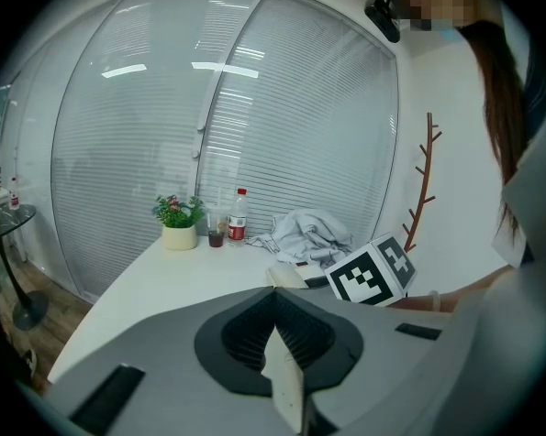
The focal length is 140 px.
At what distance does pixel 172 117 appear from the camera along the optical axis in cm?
40.7

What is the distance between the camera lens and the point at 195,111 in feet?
1.376

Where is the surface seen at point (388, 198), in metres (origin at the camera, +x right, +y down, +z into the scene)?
(0.773, -0.132, 0.756)

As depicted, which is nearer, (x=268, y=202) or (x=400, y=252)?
(x=400, y=252)

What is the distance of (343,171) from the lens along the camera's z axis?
2.137 ft

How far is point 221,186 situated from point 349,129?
2.282ft

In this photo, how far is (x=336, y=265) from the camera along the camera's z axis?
143 mm

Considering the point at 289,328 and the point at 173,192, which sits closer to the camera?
the point at 289,328

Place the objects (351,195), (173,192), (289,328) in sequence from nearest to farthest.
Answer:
1. (289,328)
2. (173,192)
3. (351,195)

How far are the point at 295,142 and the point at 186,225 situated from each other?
546mm

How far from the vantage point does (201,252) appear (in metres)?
0.441

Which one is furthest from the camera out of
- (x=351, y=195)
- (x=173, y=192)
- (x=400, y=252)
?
(x=351, y=195)

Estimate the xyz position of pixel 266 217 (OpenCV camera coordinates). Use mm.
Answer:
(-29, -2, 620)

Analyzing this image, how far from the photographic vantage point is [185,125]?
430 mm

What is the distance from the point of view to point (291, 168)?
1.928 ft

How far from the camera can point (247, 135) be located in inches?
19.93

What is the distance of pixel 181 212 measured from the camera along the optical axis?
402mm

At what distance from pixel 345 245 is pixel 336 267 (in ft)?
1.603

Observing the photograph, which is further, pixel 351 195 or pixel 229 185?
pixel 351 195

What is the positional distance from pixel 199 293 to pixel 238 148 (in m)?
0.512

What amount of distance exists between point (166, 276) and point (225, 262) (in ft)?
0.578

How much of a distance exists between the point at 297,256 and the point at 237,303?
37.2 cm

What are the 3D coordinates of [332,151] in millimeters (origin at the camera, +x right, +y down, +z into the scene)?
(292, -329, 608)
